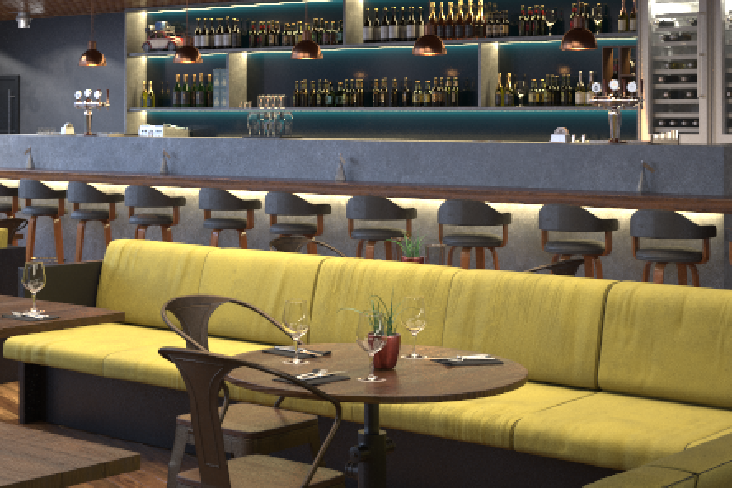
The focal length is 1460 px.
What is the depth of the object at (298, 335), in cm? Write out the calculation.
Endpoints: (296, 300), (296, 364)
Real size ≈ 21.5 cm
Size in pixels = 364 - 300 = 64 px
Distance = focal length * real size / size in pixels = 1460 * 21.5 / 64 = 490.5 cm
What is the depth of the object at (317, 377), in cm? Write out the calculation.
Endpoints: (277, 379), (344, 371)
Real size ≈ 21.2 cm
Size in pixels = sqrt((344 - 277)^2 + (379 - 371)^2) = 67 px
Distance = focal length * real size / size in pixels = 1460 * 21.2 / 67 = 462.0 cm
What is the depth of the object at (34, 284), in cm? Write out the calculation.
Endpoints: (31, 260), (39, 317)
Real size ≈ 24.1 cm
Size in pixels = sqrt((39 - 31)^2 + (317 - 260)^2) = 58 px
Distance = focal length * real size / size in pixels = 1460 * 24.1 / 58 = 606.7 cm
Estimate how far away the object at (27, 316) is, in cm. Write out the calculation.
Endpoints: (2, 314), (51, 314)
Real size ≈ 20.2 cm
Size in pixels = 51 - 2 = 49 px
Distance = focal length * real size / size in pixels = 1460 * 20.2 / 49 = 601.9 cm
